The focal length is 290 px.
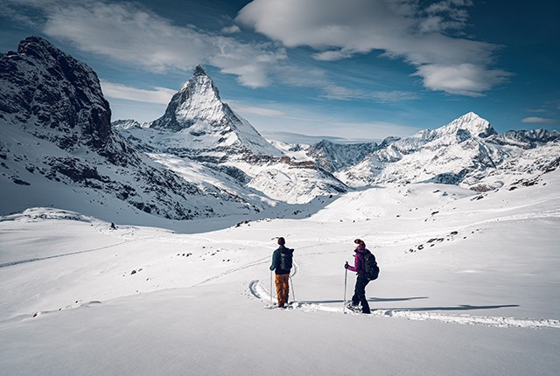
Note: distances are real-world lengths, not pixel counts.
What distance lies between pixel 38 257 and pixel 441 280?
38951mm

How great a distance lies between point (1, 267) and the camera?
2761 centimetres

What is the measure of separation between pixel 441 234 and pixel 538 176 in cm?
3047

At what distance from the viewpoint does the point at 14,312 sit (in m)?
18.6

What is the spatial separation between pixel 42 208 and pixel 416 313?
289 ft

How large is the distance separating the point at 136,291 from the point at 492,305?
67.9 feet

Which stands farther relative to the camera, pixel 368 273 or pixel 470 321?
pixel 368 273

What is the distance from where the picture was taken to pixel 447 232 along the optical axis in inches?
1046

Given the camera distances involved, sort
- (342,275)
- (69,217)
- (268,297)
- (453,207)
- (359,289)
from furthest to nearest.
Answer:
(69,217) → (453,207) → (342,275) → (268,297) → (359,289)

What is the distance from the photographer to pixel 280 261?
10.3m

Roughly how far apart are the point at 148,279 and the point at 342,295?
16.8m

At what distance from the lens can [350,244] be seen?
28109 millimetres

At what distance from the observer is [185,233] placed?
58.4 metres

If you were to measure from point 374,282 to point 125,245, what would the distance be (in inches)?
1258

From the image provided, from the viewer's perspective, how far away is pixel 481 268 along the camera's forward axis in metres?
15.6

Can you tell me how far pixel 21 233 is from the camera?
38.6 meters

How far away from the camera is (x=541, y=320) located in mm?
7059

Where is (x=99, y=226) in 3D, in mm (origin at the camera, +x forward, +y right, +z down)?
(54531, -34416, 7250)

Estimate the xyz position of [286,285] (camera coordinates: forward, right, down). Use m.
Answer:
(10.18, 0.23, 3.47)

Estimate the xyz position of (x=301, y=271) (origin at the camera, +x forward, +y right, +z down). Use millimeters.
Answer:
(18938, 1418, 5527)

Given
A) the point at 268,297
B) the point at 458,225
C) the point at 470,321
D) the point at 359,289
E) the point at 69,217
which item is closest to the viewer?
the point at 470,321

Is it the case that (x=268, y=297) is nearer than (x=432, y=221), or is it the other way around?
(x=268, y=297)

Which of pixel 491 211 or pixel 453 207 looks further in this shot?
pixel 453 207
